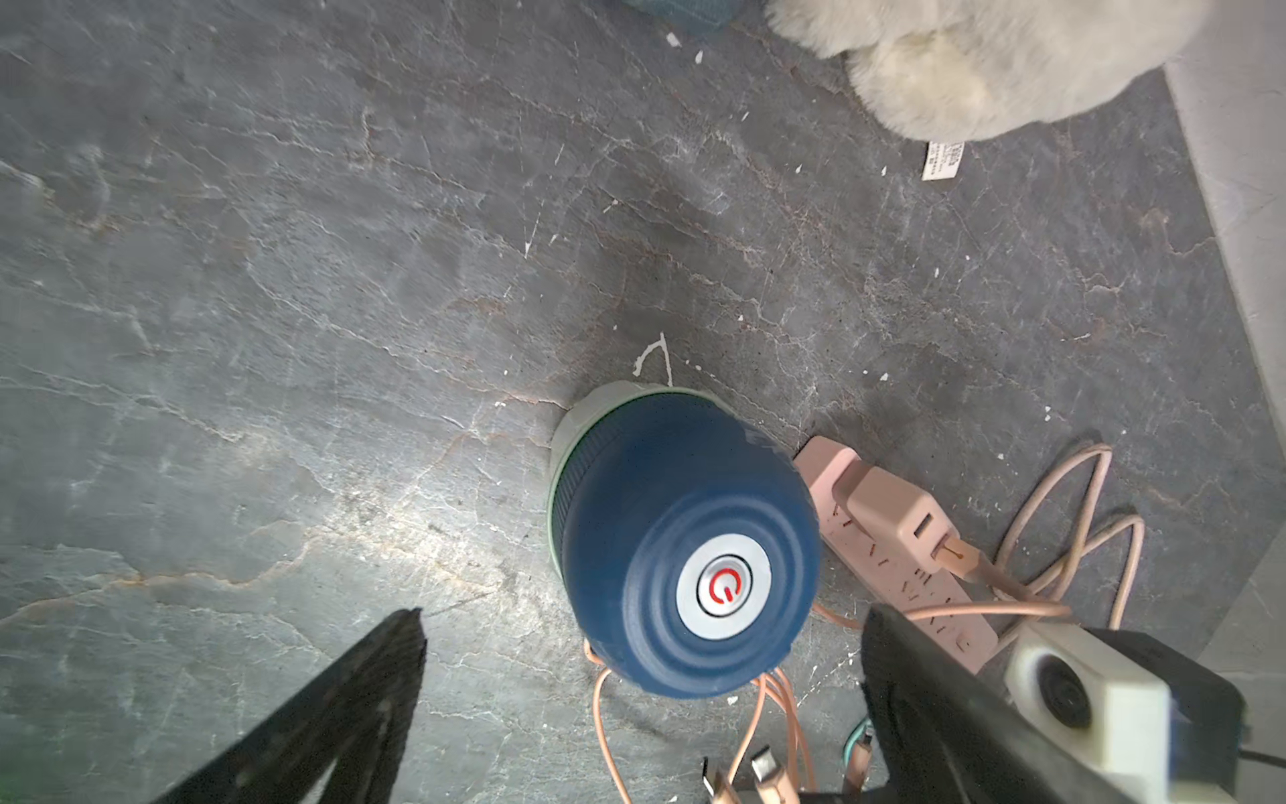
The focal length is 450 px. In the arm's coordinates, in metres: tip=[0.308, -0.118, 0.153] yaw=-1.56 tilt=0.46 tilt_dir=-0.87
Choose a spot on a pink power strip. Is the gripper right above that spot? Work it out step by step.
Pink power strip: at (877, 562)
Spot straight below the gripper: (596, 549)
Offset right in the picture ≈ 0.192 m
Offset up in the picture ≈ -0.084 m
Picture right, in the arm's axes = (cos(yaw), sin(yaw)) = (cos(-1.56), sin(-1.56)) = (0.011, -1.000)
Picture up, in the arm's axes = (-sin(yaw), cos(yaw)) = (1.000, 0.011)
Move = offset right × picture right + offset up × picture up = 0.192 × (0.011, -1.000) + (-0.084) × (1.000, 0.011) = (-0.082, -0.193) m
New position = tip + move = (0.308, -0.118) + (-0.082, -0.193) = (0.226, -0.311) m
Length of the move = √((-0.082)² + (-0.193)²) = 0.210 m
Lined up (within 0.02 m)? 0.210 ≥ 0.02, so no
